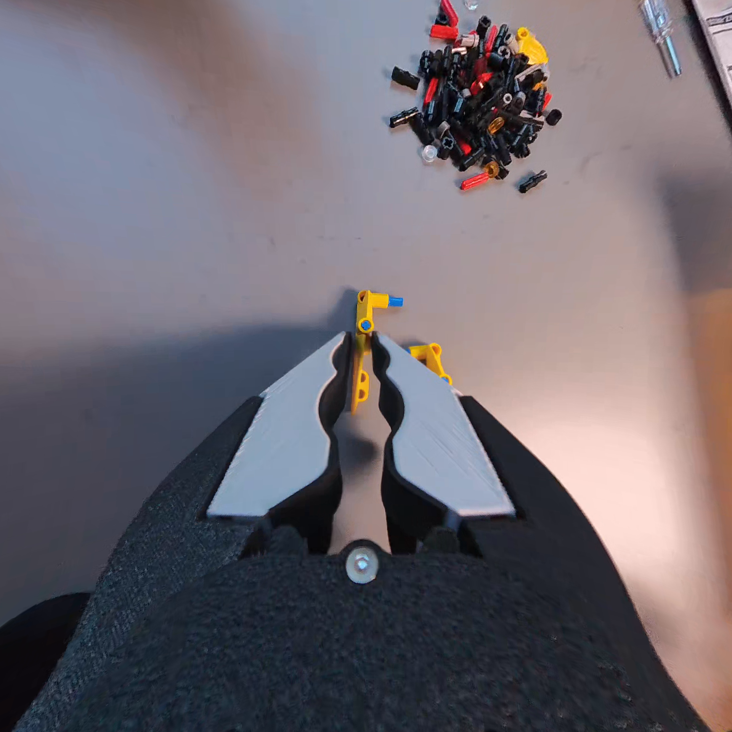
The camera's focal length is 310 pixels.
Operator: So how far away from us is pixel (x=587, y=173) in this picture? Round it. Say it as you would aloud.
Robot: Eighteen centimetres.
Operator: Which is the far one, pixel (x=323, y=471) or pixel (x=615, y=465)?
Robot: Pixel (x=615, y=465).
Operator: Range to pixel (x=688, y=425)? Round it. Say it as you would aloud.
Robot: Eighteen centimetres.
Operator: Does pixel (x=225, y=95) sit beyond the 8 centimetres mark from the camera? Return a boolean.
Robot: True
